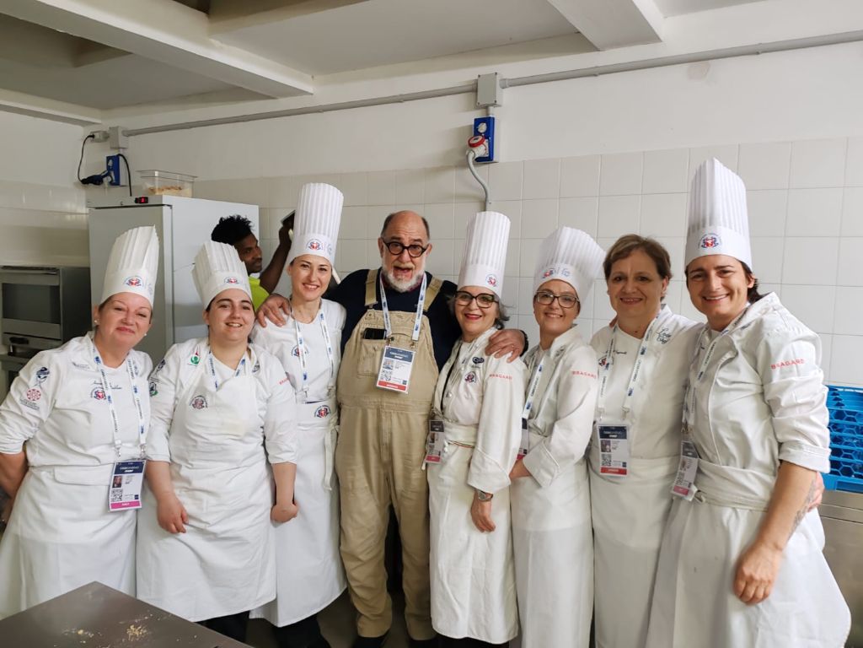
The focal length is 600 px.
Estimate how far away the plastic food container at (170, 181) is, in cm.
339.3
